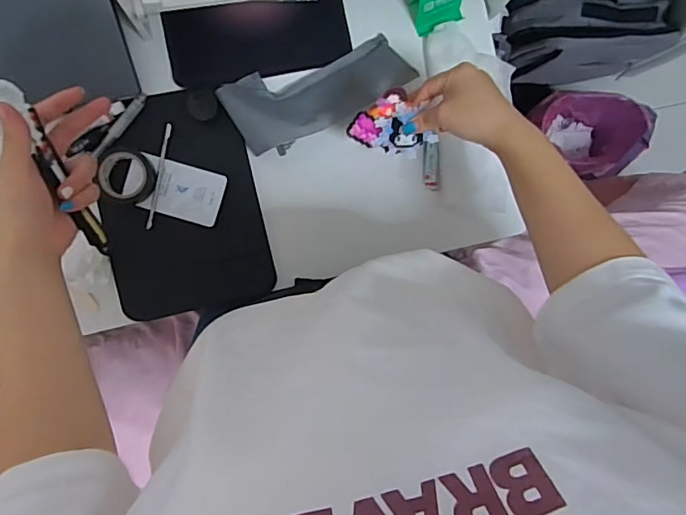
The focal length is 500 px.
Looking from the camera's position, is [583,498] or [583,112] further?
[583,112]

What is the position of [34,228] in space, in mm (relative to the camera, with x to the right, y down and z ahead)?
(-234, -22, 378)

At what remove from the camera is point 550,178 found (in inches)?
16.23

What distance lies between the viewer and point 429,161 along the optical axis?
0.598 m

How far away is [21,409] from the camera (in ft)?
1.161

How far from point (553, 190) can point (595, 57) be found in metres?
0.815

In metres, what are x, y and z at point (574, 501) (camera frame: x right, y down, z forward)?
(0.086, 0.091, 0.186)

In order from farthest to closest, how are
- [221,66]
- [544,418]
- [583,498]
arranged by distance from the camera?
[221,66] > [544,418] > [583,498]

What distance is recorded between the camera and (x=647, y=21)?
967 millimetres

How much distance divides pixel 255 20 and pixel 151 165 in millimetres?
205

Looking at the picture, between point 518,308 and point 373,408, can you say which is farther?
point 518,308

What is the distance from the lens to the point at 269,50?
0.586m

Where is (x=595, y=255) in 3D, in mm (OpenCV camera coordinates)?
(198, -2, 393)

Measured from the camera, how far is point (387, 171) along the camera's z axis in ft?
1.990

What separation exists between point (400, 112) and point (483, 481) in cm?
38.1

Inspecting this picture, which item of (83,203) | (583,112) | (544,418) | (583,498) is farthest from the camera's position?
(583,112)

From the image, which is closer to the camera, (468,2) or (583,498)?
(583,498)

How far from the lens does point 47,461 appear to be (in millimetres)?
308

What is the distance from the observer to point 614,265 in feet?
1.201

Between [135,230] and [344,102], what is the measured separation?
281 mm

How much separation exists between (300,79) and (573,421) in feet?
1.614

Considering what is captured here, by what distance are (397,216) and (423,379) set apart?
387 mm

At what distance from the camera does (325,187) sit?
0.611 metres
